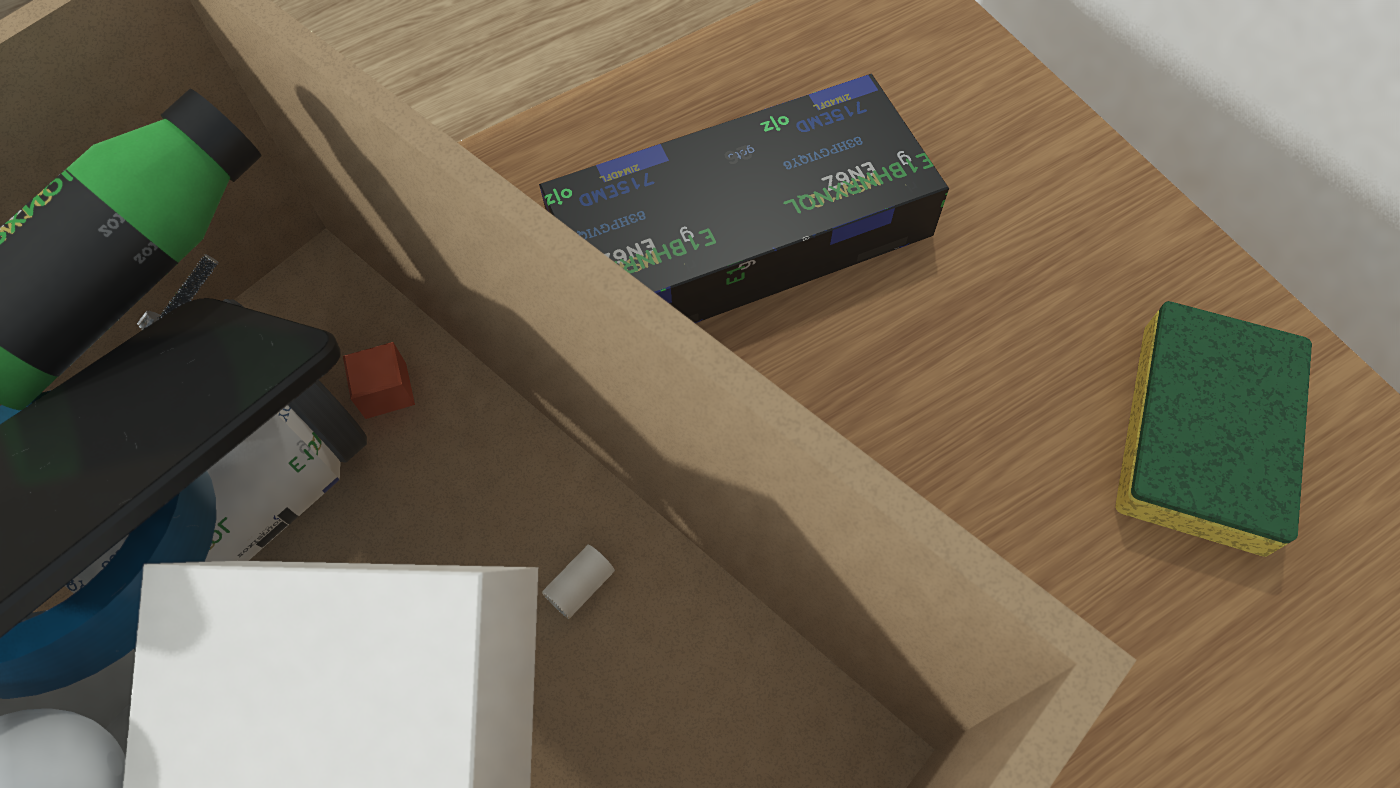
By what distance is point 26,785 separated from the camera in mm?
245

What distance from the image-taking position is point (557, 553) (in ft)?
1.365

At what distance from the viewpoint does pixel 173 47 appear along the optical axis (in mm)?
374

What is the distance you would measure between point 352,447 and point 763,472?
0.195 metres

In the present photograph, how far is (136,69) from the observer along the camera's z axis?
1.208ft

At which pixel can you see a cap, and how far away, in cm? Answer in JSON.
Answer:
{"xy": [578, 581], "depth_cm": 39.5}

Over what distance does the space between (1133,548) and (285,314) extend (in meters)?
0.407

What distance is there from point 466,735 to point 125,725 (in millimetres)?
224

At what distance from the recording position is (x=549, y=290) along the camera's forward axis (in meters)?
0.310

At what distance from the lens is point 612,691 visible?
0.390 m

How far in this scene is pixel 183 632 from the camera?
0.264 meters

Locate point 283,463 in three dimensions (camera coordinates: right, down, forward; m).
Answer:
(-0.159, 0.026, 0.369)

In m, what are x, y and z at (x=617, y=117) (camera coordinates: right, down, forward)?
(-0.045, -0.151, 0.530)

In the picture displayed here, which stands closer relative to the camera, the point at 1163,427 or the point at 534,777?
the point at 534,777

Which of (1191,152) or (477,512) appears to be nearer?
(477,512)

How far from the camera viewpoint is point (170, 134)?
317 mm

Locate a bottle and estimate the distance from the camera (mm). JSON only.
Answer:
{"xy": [108, 237], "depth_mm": 305}

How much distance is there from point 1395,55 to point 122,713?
63.9cm

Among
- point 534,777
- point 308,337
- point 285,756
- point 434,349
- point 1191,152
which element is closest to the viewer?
point 285,756
